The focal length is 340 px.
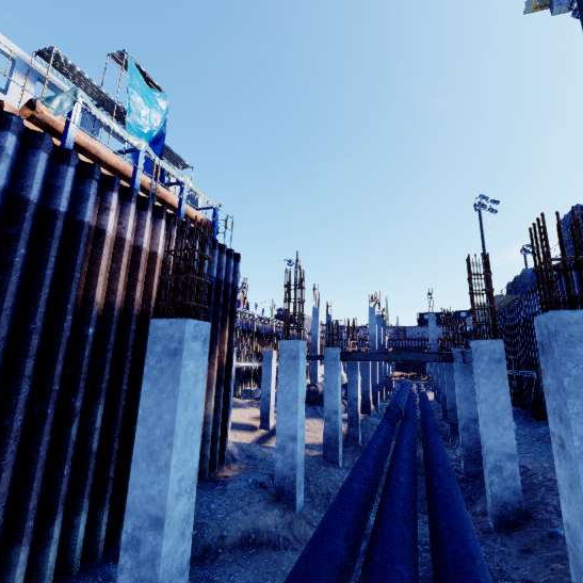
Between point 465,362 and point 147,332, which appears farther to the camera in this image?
point 465,362

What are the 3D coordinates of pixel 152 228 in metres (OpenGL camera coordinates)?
(-3.40, 1.58, -8.56)

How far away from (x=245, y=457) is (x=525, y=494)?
27.4ft

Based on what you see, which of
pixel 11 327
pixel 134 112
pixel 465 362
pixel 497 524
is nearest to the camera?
pixel 11 327

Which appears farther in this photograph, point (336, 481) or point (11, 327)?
point (336, 481)

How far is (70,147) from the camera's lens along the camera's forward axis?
7.19 meters

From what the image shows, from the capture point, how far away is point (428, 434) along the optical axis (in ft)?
37.1

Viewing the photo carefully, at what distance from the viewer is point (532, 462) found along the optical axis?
10.1m

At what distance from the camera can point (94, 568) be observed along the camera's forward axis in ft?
21.8

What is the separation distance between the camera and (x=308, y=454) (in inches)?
662

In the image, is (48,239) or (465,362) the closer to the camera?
(48,239)

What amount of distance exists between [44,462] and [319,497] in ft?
25.9

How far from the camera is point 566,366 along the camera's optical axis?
3263mm

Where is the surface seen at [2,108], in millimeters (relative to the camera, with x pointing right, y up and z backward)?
(-5483, 3512, -6637)

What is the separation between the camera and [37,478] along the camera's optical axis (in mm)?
5888

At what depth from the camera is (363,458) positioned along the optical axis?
840 cm

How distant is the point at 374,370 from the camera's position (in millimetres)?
27731

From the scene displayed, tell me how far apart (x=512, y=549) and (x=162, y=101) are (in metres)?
30.0

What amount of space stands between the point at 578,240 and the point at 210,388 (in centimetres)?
964

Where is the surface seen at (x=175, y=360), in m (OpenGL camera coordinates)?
(-1.56, -0.93, -4.80)

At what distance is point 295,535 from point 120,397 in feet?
16.5

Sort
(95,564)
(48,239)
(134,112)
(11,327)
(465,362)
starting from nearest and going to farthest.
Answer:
(11,327) < (48,239) < (95,564) < (465,362) < (134,112)

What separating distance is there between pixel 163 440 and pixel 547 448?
13703 mm
